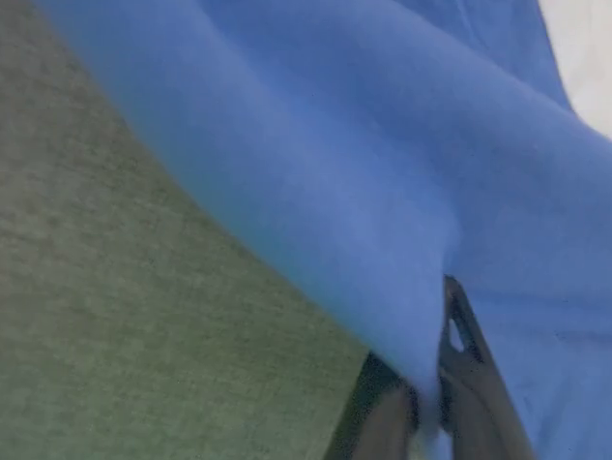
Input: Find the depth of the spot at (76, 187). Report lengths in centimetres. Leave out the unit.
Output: 10.0
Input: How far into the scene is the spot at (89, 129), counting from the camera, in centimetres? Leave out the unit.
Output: 10.3
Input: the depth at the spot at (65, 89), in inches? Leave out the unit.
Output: 4.0
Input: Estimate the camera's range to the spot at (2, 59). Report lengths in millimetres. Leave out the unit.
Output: 99
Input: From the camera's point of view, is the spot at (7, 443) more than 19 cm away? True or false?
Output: false
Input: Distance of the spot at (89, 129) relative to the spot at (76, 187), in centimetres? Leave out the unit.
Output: 1.2
